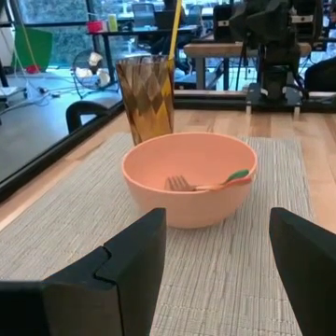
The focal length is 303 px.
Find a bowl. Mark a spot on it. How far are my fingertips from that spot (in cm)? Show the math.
Where the fingertips would meet: at (220, 223), depth ≈ 11.0 cm
Bowl: at (190, 177), depth ≈ 39.7 cm
Ahead = object depth − fingertip depth = 39.7 − 11.0 = 28.7 cm
Right of the fingertips ≈ -1.4 cm
Down from the fingertips ≈ -1.0 cm
Distance = √(ahead² + right² + down²) = √(28.7² + (-1.4)² + (-1.0)²) = 28.8 cm
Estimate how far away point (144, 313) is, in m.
0.077
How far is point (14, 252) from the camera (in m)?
0.321
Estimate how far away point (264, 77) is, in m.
0.674
